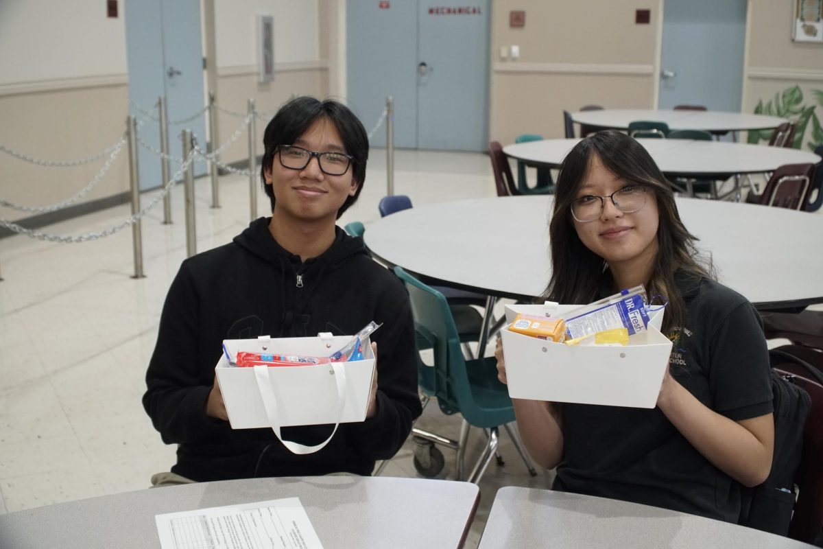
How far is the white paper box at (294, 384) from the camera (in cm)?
125.0
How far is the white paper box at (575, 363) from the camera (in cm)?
120.5
